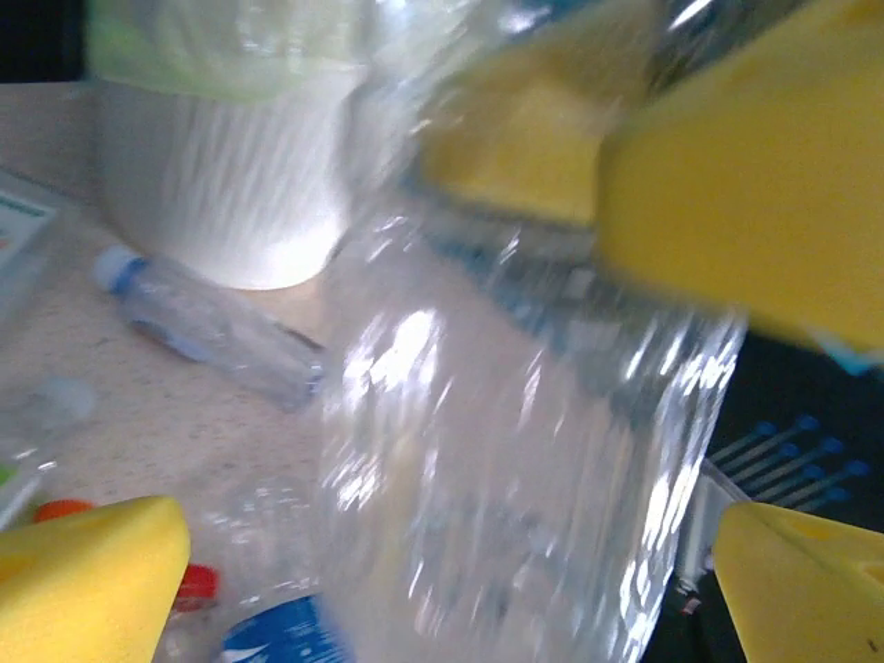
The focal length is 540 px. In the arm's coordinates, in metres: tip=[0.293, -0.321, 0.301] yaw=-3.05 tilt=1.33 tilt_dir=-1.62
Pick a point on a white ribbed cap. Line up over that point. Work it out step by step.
White ribbed cap: at (228, 187)
Where the gripper would land: below the picture
Offset right in the picture ≈ -0.090 m
Offset up in the picture ≈ 0.310 m
Picture right, in the arm's axes = (cos(yaw), sin(yaw)) = (cos(-3.05), sin(-3.05)) = (-0.996, -0.091)
Picture up, in the arm's axes = (-sin(yaw), cos(yaw)) = (0.091, -0.996)
Move = offset right · picture right + offset up · picture up = -0.090 · (-0.996, -0.091) + 0.310 · (0.091, -0.996) = (0.118, -0.301) m
Goal = tip + move = (0.293, -0.321) + (0.118, -0.301) = (0.411, -0.622) m
Distance to move = √(0.118² + (-0.301)²) = 0.323 m
Already lined up (within 0.02 m)? 0.323 ≥ 0.02, so no
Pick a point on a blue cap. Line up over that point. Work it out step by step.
Blue cap: at (119, 268)
Where the gripper would land: below the picture
Offset right in the picture ≈ -0.144 m
Offset up in the picture ≈ 0.284 m
Picture right, in the arm's axes = (cos(yaw), sin(yaw)) = (cos(-3.05), sin(-3.05)) = (-0.996, -0.091)
Picture up, in the arm's axes = (-sin(yaw), cos(yaw)) = (0.091, -0.996)
Move = offset right · picture right + offset up · picture up = -0.144 · (-0.996, -0.091) + 0.284 · (0.091, -0.996) = (0.169, -0.270) m
Goal = tip + move = (0.293, -0.321) + (0.169, -0.270) = (0.462, -0.591) m
Distance to move = √(0.169² + (-0.270)²) = 0.319 m
Already lined up (within 0.02 m)? 0.319 ≥ 0.02, so no
